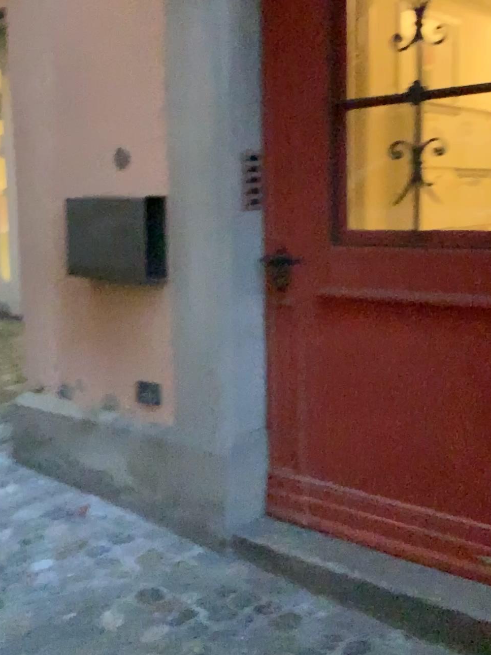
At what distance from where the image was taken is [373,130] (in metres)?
3.73

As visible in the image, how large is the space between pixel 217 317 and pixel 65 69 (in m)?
1.12

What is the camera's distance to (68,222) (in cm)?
284

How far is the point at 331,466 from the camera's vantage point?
2.61 metres

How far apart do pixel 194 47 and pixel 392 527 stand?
1.58 meters

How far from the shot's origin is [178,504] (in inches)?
108

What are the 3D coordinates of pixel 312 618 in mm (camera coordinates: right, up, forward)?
(181, -790, 2279)

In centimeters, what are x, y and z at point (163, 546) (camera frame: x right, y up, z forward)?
(-26, -70, 266)

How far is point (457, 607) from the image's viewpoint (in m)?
2.18

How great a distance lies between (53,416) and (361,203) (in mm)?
1681

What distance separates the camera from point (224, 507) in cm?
264

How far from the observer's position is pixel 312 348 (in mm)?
2607

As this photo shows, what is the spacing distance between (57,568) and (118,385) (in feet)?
2.28

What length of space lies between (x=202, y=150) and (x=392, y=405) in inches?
38.3

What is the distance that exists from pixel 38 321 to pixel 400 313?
1.48 metres

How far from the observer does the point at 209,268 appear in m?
2.56

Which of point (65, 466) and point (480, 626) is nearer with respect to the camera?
point (480, 626)

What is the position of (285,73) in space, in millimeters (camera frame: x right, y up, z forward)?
(128, 799, 2521)

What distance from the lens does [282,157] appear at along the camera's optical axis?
2.58 meters
